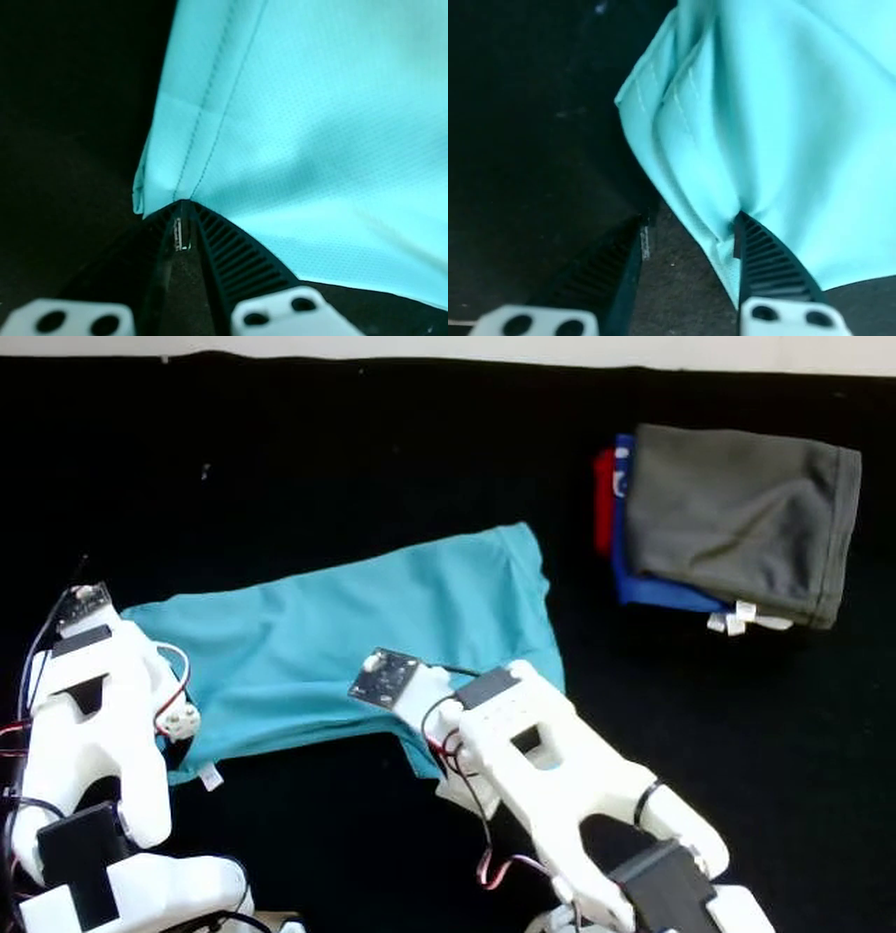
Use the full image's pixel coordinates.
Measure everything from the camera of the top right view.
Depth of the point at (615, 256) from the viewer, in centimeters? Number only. 10
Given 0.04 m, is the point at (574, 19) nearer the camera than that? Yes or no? no
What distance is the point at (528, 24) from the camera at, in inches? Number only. 4
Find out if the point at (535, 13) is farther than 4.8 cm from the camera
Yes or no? yes
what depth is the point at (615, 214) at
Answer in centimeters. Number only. 13
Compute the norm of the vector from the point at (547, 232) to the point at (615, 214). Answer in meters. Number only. 0.03
